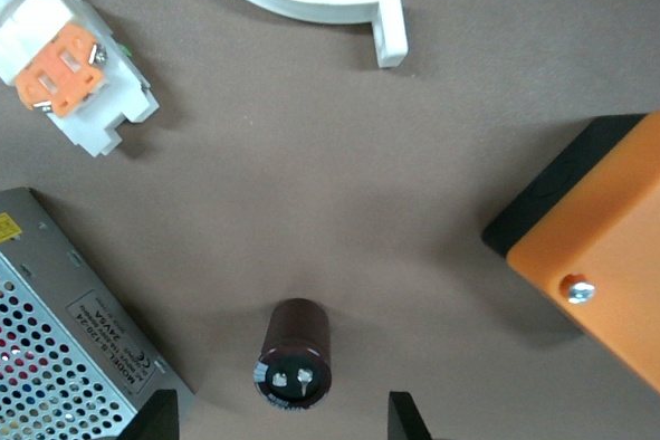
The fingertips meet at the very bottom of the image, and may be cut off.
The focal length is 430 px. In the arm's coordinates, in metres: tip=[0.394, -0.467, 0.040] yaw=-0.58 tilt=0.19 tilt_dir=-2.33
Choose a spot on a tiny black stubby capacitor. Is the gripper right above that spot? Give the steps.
Tiny black stubby capacitor: at (292, 371)
Where the gripper would land: (283, 417)
Gap right in the image ≈ 0.004 m
Gap up in the image ≈ 0.019 m
Image right, in the arm's axes = (cos(yaw), sin(yaw)) = (cos(-0.58), sin(-0.58)) = (0.836, -0.548)
Image up, in the arm's axes = (-sin(yaw), cos(yaw)) = (0.548, 0.836)
Move = gap right × image right + gap up × image up = 0.004 × (0.836, -0.548) + 0.019 × (0.548, 0.836) = (0.014, 0.014) m
Target = tip + move = (0.394, -0.467) + (0.014, 0.014) = (0.408, -0.453) m
Length of the move = √(0.014² + 0.014²) = 0.01980 m
Lined up (within 0.02 m)? 0.01980 < 0.02, so yes
